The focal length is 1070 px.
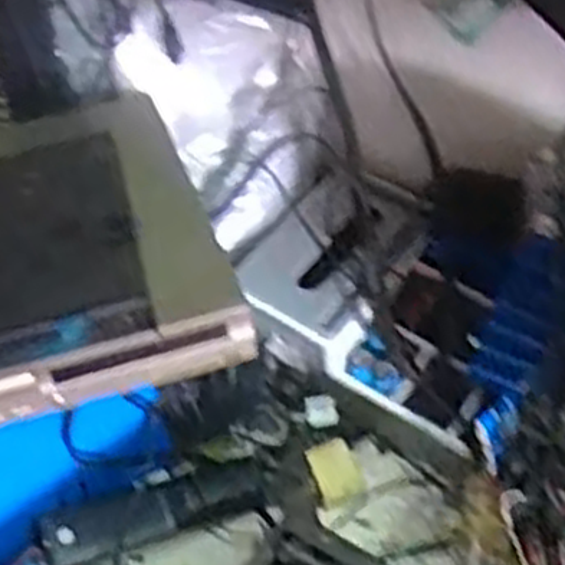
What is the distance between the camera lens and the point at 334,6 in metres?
0.812

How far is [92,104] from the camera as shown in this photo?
0.830 metres

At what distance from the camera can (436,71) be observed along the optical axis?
805 mm

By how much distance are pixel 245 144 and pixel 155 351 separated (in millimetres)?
250

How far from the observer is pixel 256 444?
34.22 inches

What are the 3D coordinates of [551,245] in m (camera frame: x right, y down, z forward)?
(0.191, -0.027, 0.762)

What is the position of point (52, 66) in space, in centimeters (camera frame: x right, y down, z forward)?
(-17.9, -16.8, 82.6)

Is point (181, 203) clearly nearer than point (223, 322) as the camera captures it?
No

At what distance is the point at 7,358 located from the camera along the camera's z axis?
633 mm

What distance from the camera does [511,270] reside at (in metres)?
0.784

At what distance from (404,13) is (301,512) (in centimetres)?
36.3

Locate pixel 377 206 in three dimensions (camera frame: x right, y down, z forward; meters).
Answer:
(0.078, -0.063, 0.882)

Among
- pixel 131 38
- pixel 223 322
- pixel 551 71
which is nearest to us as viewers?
pixel 223 322

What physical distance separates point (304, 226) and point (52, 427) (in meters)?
0.273

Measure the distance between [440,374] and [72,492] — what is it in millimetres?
287

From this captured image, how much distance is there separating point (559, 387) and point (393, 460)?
0.196m

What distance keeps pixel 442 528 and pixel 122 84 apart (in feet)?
1.374

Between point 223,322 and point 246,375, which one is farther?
point 246,375

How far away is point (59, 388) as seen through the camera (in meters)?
0.667

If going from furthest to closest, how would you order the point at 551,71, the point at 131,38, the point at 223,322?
1. the point at 131,38
2. the point at 551,71
3. the point at 223,322

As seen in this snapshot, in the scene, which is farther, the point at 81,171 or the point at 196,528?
the point at 196,528

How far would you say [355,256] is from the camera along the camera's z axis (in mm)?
859

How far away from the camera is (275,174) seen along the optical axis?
86.6cm
